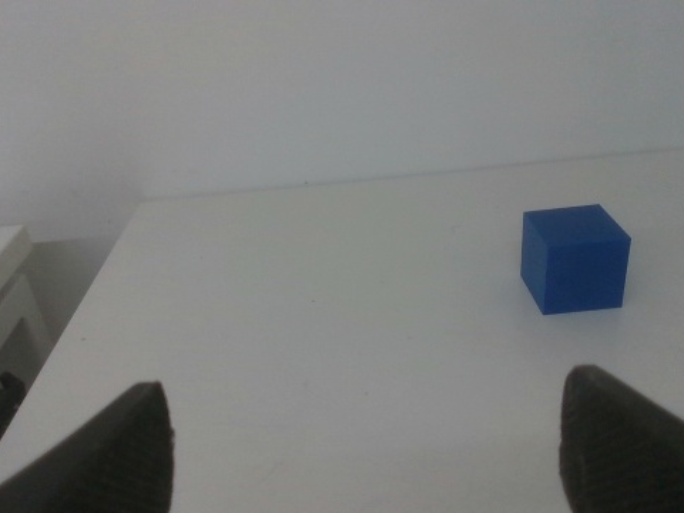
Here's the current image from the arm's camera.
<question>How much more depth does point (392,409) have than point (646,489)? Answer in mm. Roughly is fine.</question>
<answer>255 millimeters.</answer>
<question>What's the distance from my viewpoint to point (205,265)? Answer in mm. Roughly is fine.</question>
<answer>509 millimeters.</answer>
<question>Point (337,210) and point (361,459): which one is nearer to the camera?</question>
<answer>Point (361,459).</answer>
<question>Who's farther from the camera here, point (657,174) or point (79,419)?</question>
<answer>Point (657,174).</answer>
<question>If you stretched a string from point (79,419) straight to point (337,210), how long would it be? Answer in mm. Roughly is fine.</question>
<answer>287 millimeters.</answer>
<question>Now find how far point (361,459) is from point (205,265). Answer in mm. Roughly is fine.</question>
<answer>244 millimeters.</answer>
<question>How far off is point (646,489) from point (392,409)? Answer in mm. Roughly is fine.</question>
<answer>261 millimeters.</answer>
